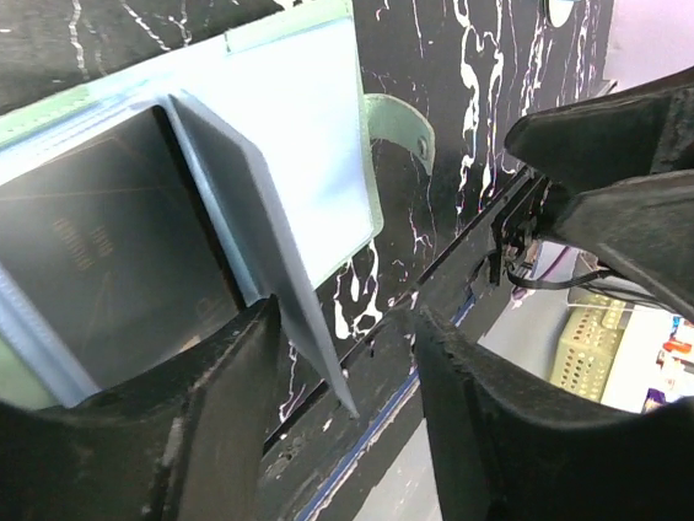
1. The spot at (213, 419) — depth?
3.2 in
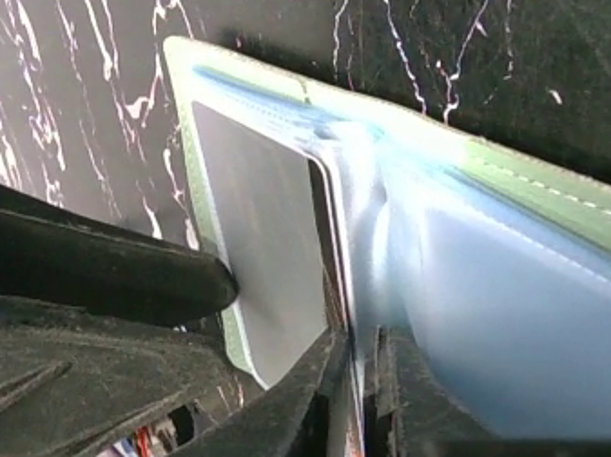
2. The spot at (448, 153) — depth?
4.5 in
